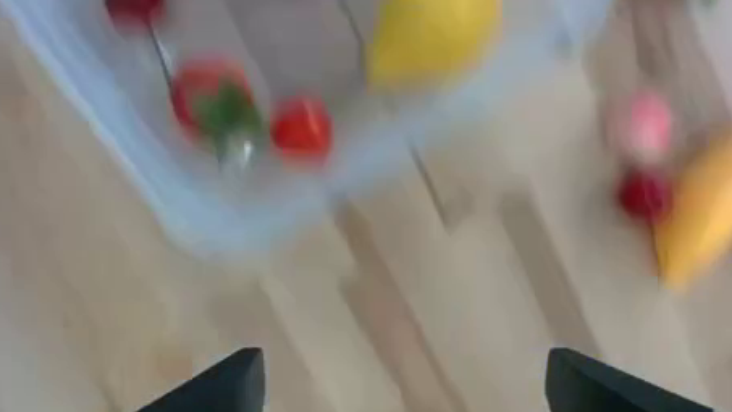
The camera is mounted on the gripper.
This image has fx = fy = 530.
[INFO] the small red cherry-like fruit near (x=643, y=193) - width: 2.3 cm
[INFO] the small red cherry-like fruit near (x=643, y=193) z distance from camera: 24.3 cm
